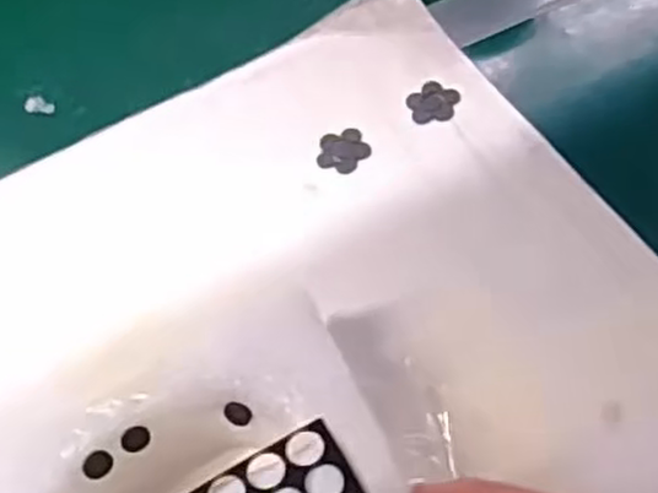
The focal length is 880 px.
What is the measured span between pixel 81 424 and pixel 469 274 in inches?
6.56

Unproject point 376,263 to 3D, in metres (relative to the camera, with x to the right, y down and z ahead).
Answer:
(0.022, 0.007, 0.387)

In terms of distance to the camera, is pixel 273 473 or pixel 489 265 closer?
pixel 273 473

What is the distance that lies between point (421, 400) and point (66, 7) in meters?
1.03

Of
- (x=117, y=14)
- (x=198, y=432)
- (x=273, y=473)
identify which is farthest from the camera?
(x=117, y=14)

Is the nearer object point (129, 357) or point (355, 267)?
point (129, 357)

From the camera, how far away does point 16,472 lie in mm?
319

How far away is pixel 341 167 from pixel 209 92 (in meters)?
0.09

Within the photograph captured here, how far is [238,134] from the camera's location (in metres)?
0.45

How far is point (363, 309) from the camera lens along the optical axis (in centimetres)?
37.3

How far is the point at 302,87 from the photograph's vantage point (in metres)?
0.46

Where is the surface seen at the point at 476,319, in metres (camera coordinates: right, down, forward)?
(0.063, 0.031, 0.364)

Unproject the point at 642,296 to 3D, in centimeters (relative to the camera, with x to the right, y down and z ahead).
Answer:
(13.0, 2.1, 35.0)

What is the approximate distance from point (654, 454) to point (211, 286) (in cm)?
19.0

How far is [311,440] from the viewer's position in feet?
0.85

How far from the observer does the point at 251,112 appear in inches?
17.88

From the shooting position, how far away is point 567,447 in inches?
12.57

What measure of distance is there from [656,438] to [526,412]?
49mm

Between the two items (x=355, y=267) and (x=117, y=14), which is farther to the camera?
(x=117, y=14)

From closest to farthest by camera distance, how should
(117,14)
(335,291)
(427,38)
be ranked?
1. (335,291)
2. (427,38)
3. (117,14)

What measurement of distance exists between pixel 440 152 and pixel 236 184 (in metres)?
0.10

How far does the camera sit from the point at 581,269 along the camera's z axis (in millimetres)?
368

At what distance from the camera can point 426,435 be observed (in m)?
0.33
